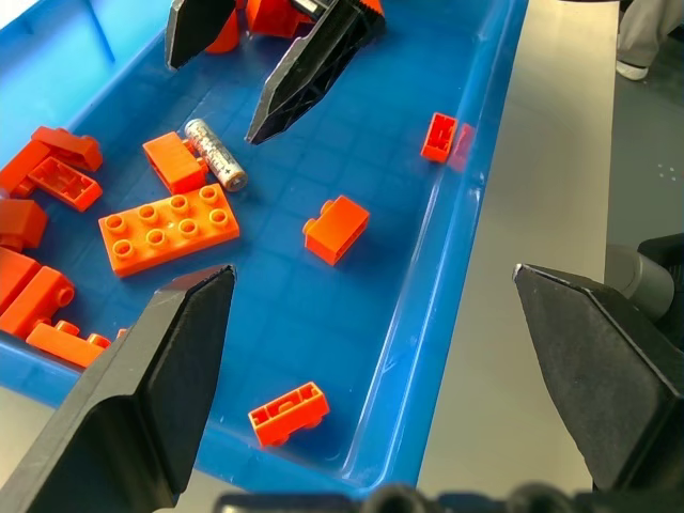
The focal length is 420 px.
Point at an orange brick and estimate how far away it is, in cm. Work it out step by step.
Position in the image: (148, 235)
Edge pixels: (107, 249), (229, 208)
Apparent size = √((229 − 107)² + (249 − 208)²) = 129 px
True size ≈ 5.7 cm
Depth = focal length × true size / apparent size = 420 × 5.7 / 129 = 18.6 cm
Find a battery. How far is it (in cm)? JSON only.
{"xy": [221, 162], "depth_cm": 21.3}
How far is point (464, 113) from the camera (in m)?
0.25
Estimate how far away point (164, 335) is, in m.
0.07
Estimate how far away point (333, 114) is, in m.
0.26
